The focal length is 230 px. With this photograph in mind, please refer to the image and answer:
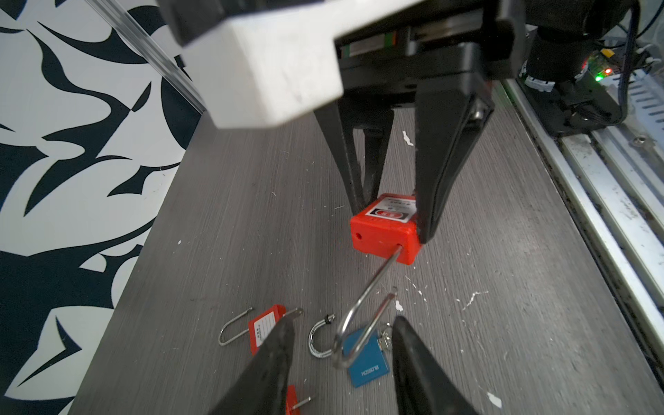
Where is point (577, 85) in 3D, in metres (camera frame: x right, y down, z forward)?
(0.308, -0.137, 0.302)

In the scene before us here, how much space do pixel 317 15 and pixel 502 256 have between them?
288 millimetres

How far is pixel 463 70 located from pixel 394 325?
3.69 inches

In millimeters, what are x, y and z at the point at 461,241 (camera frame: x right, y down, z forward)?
(143, 48, 276)

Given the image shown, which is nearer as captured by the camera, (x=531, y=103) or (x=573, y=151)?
(x=573, y=151)

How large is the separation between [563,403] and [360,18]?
30.0cm

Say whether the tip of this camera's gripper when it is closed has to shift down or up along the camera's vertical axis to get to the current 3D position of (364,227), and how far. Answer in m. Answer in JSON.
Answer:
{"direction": "up", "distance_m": 0.035}

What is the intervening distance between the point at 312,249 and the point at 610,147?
1.242ft

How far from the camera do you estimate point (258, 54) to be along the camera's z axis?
0.05 meters

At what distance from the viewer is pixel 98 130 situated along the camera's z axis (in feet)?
1.57

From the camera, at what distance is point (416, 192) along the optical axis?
0.381 feet

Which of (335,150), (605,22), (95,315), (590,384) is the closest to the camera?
(335,150)

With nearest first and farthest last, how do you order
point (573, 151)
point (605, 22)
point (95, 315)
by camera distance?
point (605, 22) < point (573, 151) < point (95, 315)

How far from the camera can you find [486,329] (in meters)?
0.23

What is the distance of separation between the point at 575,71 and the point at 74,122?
82.8 centimetres

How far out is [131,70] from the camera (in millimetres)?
562

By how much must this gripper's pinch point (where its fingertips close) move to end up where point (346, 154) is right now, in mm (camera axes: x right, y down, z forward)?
(4, -75, 40)

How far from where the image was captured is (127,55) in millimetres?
559

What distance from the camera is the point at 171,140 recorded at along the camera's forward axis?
0.62 metres

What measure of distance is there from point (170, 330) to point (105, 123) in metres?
0.43

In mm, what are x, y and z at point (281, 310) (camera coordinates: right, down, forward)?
(-76, 135, 298)

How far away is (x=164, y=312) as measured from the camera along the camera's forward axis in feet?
1.26

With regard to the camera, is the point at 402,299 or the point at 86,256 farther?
the point at 86,256

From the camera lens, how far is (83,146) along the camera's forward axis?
1.485 feet

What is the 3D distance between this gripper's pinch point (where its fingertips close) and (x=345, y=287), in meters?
0.21

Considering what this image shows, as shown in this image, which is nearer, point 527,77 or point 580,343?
point 580,343

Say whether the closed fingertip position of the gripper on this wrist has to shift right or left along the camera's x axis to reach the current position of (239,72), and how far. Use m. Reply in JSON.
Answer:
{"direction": "left", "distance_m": 0.021}
